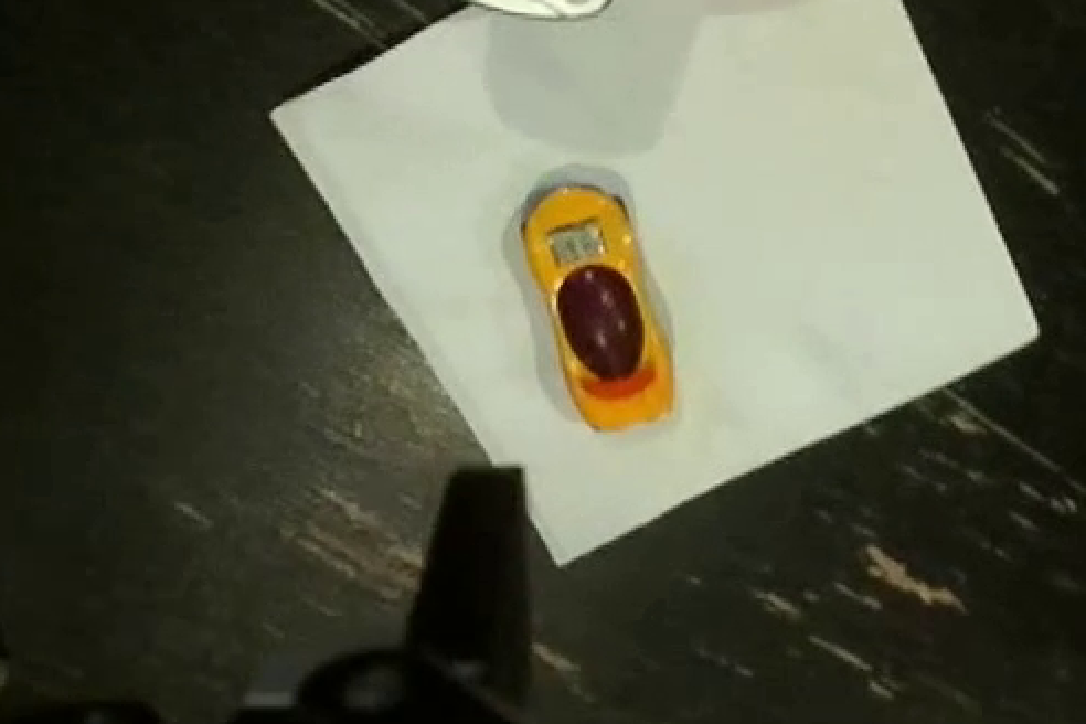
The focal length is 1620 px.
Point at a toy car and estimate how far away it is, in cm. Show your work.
Pixel: (627, 402)
Edges: (564, 186), (632, 426)
Span in pixels = sqrt((632 - 564)**2 + (426 - 186)**2) = 249 px
Physical span ~ 7.2 cm
Distance from the camera = focal length * physical span / span in pixels = 1620 * 7.2 / 249 = 46.8 cm
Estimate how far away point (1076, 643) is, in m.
0.54
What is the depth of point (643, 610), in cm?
51.7
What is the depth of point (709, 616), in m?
0.52
